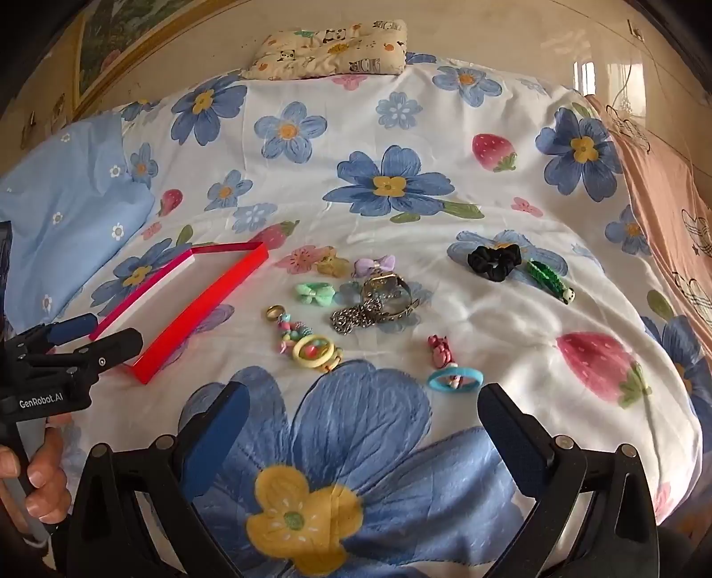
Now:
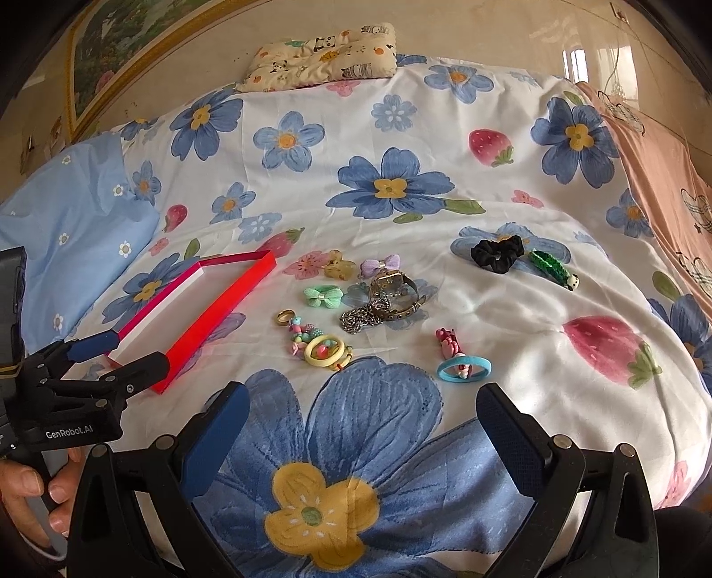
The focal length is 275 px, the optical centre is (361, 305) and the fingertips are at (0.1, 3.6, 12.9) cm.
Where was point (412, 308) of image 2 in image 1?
[404, 312]
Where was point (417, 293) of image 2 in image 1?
[411, 296]
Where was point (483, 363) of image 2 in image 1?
[474, 374]
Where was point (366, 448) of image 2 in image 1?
[352, 455]
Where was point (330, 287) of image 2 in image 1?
[322, 285]
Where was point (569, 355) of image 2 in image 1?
[561, 370]
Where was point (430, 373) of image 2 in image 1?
[419, 381]
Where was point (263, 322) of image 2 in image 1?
[252, 316]
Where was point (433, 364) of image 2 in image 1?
[424, 372]
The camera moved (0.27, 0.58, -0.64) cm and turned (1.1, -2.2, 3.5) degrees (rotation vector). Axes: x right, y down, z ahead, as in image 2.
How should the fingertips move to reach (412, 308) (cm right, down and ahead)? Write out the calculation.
Same point in image 1: (404, 312)
Lens distortion: small
Corrected for the turn = (404, 312) rotated by (-1.1, 2.2, -3.5) degrees = (415, 314)
Shift in y = 314 - 308 = 6 px, too small to triangulate
Depth: about 28.6 cm
Right of the camera = (x - centre x) * depth / focal length = (412 - 361) * 28.6 / 275 = 5.3 cm
Down from the camera = (y - centre y) * depth / focal length = (308 - 305) * 28.6 / 275 = 0.3 cm
From the fingertips = (right, down, depth) - fingertips = (5.3, 0.3, 28.6) - (0.1, 3.6, 12.9) = (5.2, -3.3, 15.7) cm
Would closing now pinch that exact spot? no
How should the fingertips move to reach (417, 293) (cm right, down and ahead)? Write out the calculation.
Same point in image 1: (411, 296)
Lens distortion: small
Corrected for the turn = (411, 296) rotated by (-1.1, 2.2, -3.5) degrees = (421, 298)
Shift in y = 298 - 293 = 5 px, too small to triangulate
Depth: about 30.7 cm
Right of the camera: about 6.4 cm
Down from the camera: about -1.3 cm
From the fingertips = (right, down, depth) - fingertips = (6.4, -1.3, 30.7) - (0.1, 3.6, 12.9) = (6.3, -4.9, 17.8) cm
Would closing now pinch that exact spot? no
